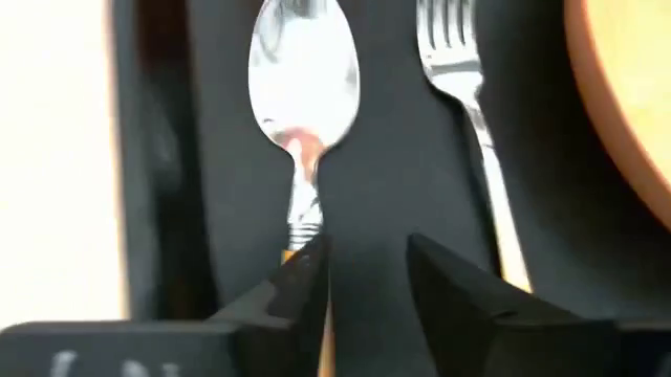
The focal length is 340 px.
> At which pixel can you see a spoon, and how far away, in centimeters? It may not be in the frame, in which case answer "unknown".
[304, 85], 13.3 cm
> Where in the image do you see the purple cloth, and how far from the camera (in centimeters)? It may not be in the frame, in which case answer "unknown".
unknown
